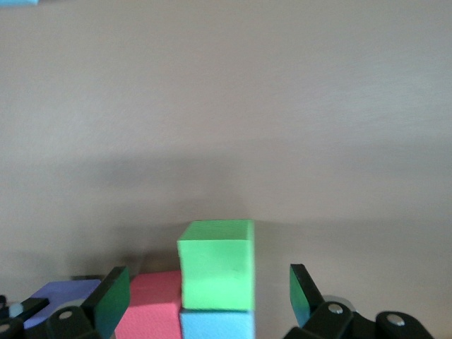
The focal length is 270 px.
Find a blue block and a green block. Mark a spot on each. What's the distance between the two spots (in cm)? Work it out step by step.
Blue block: at (215, 325), depth ≈ 22.7 cm
Green block: at (217, 263), depth ≈ 22.1 cm
Offset in the image plane ≈ 5.4 cm
Depth offset = 22.7 - 22.1 = 0.6 cm
Distance = sqrt(offset in the image plane^2 + depth offset^2) = sqrt(5.4^2 + 0.6^2) = 5.4 cm
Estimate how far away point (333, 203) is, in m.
0.263
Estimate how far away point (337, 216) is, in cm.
26.5
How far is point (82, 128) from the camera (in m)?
0.281
